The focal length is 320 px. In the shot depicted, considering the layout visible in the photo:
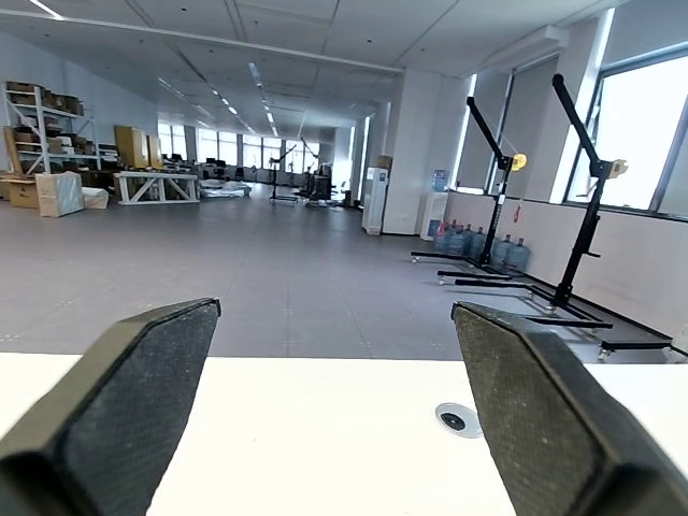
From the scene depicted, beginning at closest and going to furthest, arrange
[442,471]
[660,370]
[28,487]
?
1. [28,487]
2. [442,471]
3. [660,370]

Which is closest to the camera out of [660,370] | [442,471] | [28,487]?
[28,487]

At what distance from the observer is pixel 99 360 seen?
0.203 ft

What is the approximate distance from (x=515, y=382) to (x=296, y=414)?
322 millimetres

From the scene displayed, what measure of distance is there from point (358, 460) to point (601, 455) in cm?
28.6

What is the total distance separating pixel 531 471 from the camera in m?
0.069

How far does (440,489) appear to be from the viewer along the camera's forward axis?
293mm

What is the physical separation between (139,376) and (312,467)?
275 mm

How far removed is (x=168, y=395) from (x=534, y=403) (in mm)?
80

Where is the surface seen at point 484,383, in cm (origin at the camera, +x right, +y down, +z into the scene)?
(3.6, 2.6, 8.3)

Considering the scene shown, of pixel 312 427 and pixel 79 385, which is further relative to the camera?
pixel 312 427

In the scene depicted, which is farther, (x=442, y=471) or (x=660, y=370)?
(x=660, y=370)

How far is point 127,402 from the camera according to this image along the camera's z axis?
2.49 inches

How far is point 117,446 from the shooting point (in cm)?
6.1

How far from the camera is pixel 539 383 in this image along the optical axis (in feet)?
0.213

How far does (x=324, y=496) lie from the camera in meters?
0.271

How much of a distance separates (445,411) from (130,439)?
0.388 meters

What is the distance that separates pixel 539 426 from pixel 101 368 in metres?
0.086

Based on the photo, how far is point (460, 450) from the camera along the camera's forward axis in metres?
0.339

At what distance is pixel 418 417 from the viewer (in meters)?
0.375

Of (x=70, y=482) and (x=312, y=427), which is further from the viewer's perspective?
(x=312, y=427)

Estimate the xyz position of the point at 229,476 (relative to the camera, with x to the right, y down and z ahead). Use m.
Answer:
(-0.098, 0.168, 0.280)

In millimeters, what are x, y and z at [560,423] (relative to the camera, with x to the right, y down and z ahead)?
(43, 28, 64)
